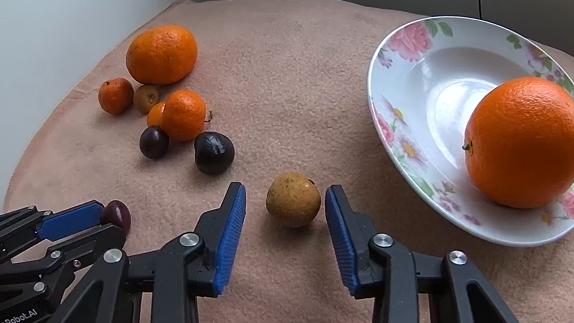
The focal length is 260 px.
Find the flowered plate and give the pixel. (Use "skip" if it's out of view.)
(x=407, y=95)
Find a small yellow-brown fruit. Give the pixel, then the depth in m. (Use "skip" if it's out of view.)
(x=293, y=199), 0.11 m
